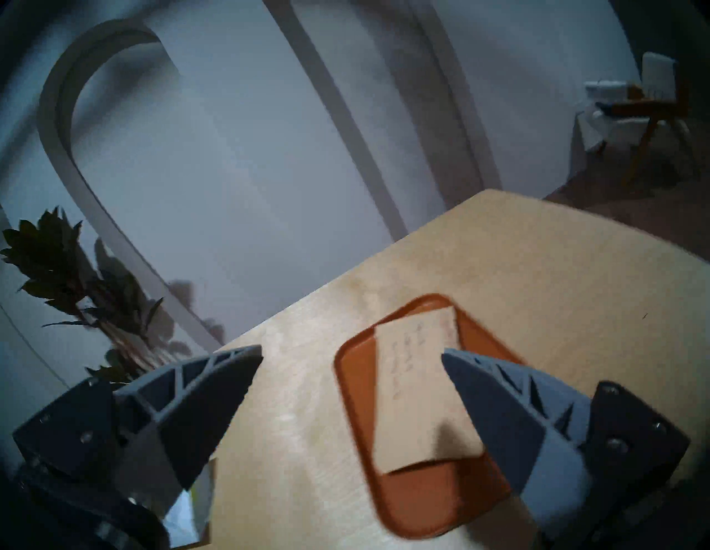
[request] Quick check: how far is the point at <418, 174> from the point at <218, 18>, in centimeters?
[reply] Around 138.0 cm.
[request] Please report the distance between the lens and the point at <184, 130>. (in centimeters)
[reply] It's about 127.6 cm away.
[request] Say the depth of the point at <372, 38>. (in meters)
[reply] That's 1.361 m.
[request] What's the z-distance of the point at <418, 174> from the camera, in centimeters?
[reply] 171.3 cm.
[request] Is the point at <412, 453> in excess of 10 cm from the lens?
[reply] yes
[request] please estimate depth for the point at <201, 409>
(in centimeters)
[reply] It's 7.0 cm away.
